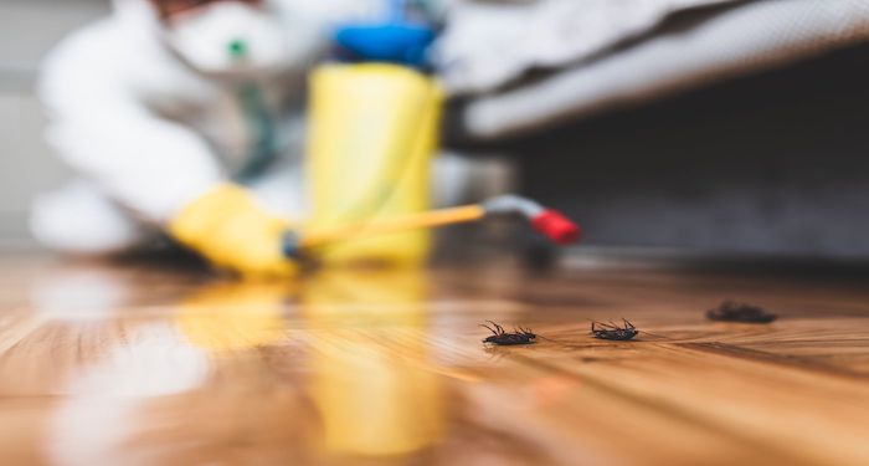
0.5 m of clearance, enough for the yellow spray canister?
Answer:
yes
Work out how far the yellow spray canister at column 373, row 143 is from the spray wand at column 443, row 216. Answer in a sentence.
Answer:
I get 0.4 m.
the yellow rubber glove how wide
Tell me briefly.
Answer:
Around 0.1 m, I'd say.
wondering how long the yellow spray canister is
Tell me briefly.
Answer:
Somewhere around 0.4 m.
Work out how far the yellow spray canister is from the camera's viewpoint. Tell me briefly.
Answer:
Looks like 2.3 m.
